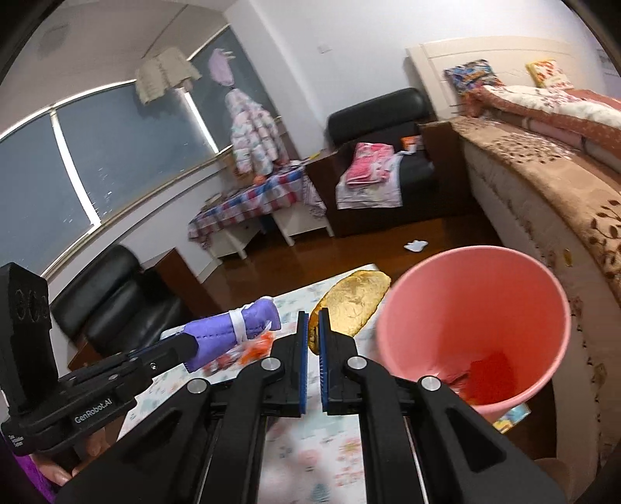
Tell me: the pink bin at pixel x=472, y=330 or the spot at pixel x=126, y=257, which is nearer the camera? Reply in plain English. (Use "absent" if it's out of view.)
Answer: Of the pink bin at pixel x=472, y=330 and the spot at pixel x=126, y=257, the one in front from the camera's view is the pink bin at pixel x=472, y=330.
